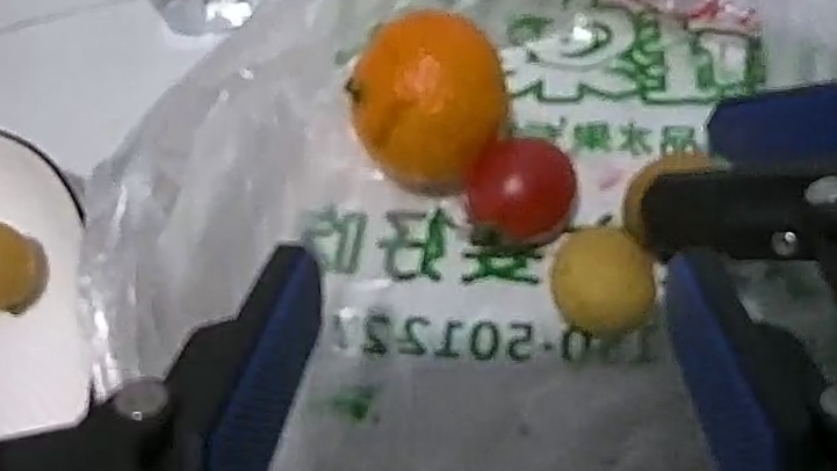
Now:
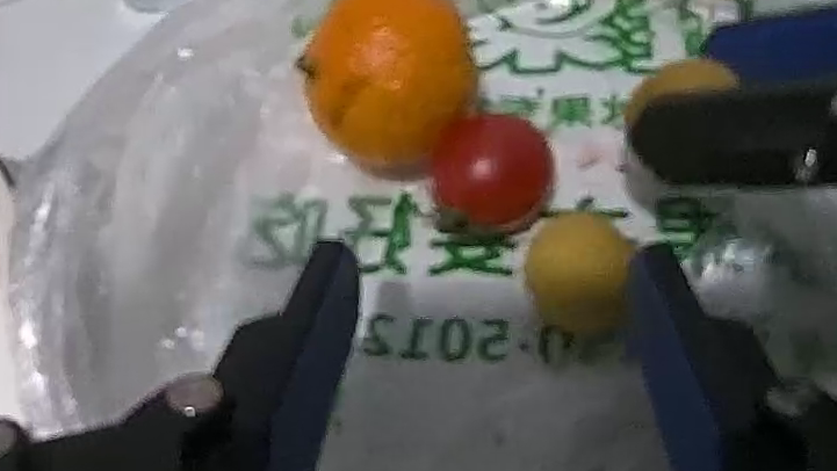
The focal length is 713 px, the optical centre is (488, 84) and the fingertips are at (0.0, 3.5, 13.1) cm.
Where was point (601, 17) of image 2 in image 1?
[621, 52]
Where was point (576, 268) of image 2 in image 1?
[597, 277]
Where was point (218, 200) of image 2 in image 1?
[267, 210]
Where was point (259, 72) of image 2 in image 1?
[302, 95]
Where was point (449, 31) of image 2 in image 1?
[483, 62]
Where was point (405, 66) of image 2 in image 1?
[445, 92]
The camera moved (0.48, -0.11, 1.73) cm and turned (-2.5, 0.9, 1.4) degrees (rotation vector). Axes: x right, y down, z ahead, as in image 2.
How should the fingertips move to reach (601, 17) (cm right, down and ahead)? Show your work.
In image 1: (621, 52)
Lens distortion: small
With the camera's turn undone = (621, 52) rotated by (2.5, -0.9, -1.4) degrees = (609, 18)
Disparity in x = 609 - 601 = 8 px, too small to triangulate
Estimated depth ≈ 20.8 cm
Right of the camera = (x - centre x) · depth / focal length = (601 - 488) · 20.8 / 713 = 3.3 cm
Down from the camera = (y - centre y) · depth / focal length = (17 - 84) · 20.8 / 713 = -2.0 cm
From the fingertips = (right, down, depth) - fingertips = (3.3, -2.0, 20.8) - (0.0, 3.5, 13.1) = (3.3, -5.5, 7.7) cm
Between the fingers? no
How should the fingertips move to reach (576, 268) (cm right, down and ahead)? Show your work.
In image 1: (597, 277)
Lens distortion: too large to triangulate
Estimated depth ≈ 13.3 cm
Right of the camera = (x - centre x) · depth / focal length = (576 - 488) · 13.3 / 713 = 1.6 cm
Down from the camera = (y - centre y) · depth / focal length = (268 - 84) · 13.3 / 713 = 3.4 cm
From the fingertips = (right, down, depth) - fingertips = (1.6, 3.4, 13.3) - (0.0, 3.5, 13.1) = (1.6, -0.1, 0.2) cm
Between the fingers? yes
